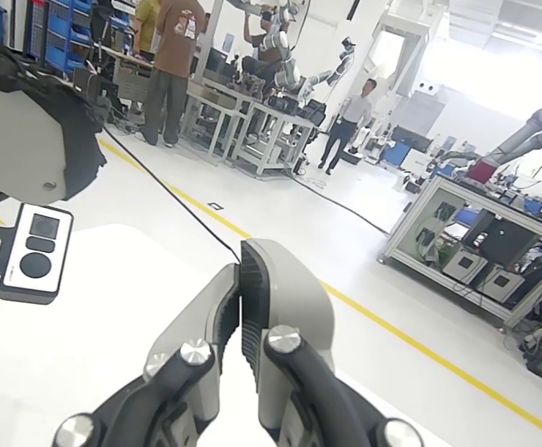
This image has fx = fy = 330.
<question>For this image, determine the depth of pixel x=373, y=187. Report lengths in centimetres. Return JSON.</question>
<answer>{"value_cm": 598.9}</answer>
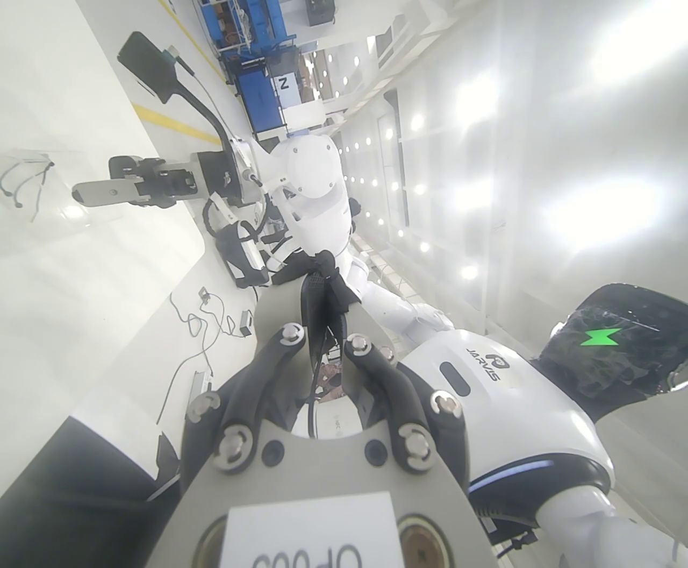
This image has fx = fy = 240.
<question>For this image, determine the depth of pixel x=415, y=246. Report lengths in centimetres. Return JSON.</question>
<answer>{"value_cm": 619.3}</answer>
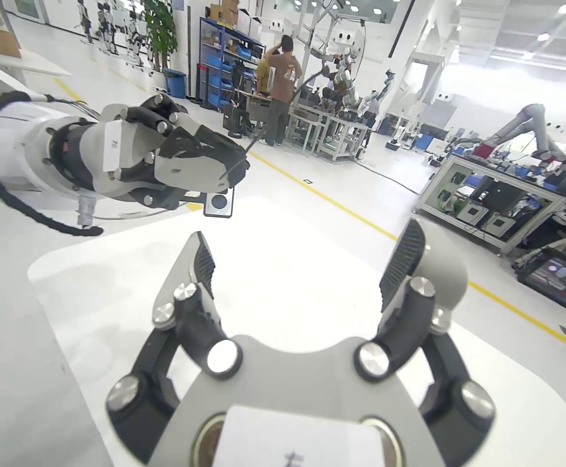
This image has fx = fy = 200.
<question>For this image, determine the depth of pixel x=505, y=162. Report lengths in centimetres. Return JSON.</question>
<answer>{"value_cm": 267.0}</answer>
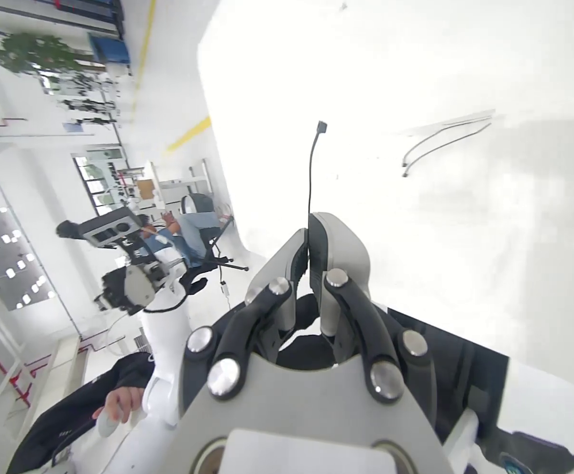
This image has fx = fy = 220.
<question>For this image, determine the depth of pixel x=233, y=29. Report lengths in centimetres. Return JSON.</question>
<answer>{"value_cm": 42.8}</answer>
